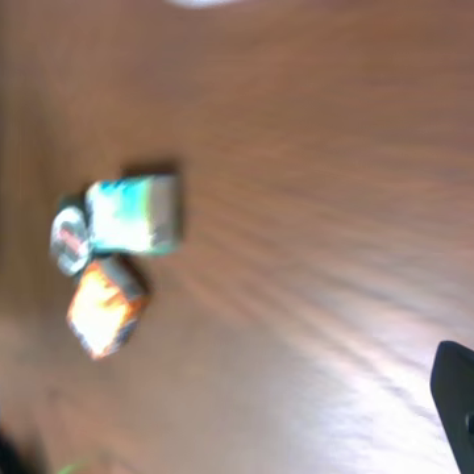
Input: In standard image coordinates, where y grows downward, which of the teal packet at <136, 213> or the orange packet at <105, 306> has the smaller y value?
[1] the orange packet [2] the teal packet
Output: 2
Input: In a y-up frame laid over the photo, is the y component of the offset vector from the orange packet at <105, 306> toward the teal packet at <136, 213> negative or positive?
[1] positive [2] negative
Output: 1
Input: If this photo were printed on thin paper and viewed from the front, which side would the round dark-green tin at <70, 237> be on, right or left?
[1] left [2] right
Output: 1
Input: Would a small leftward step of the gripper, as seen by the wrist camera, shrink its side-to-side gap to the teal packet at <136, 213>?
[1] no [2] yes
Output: 2
